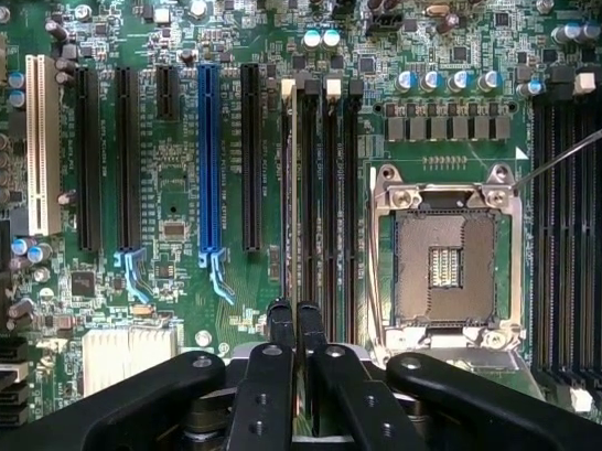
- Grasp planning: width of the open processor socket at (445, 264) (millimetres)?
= 77
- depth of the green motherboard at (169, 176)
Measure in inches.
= 9
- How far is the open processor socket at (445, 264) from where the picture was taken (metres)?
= 0.21
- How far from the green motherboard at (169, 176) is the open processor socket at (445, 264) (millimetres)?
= 144
